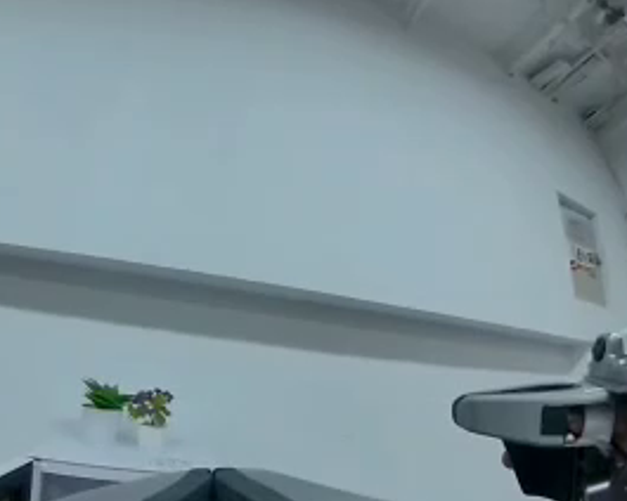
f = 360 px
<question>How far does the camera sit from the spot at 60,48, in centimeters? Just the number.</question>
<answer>98.8</answer>
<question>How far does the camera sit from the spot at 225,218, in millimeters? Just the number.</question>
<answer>1028</answer>
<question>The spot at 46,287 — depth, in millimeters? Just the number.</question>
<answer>870</answer>
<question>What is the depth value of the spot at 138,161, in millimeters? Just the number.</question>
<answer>970</answer>
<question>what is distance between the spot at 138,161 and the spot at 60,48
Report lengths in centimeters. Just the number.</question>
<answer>58.5</answer>
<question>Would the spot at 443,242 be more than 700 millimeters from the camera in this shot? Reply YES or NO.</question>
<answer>YES</answer>
